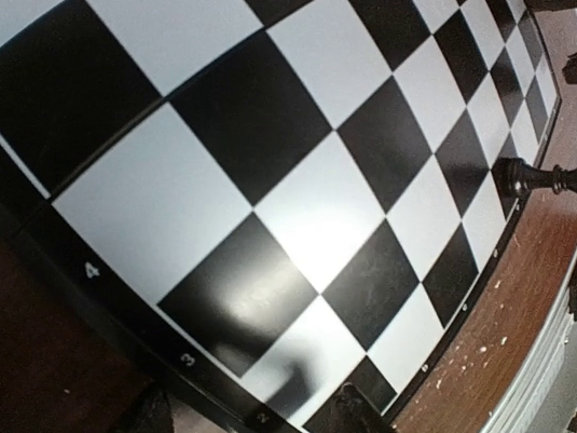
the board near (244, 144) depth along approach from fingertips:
19 mm
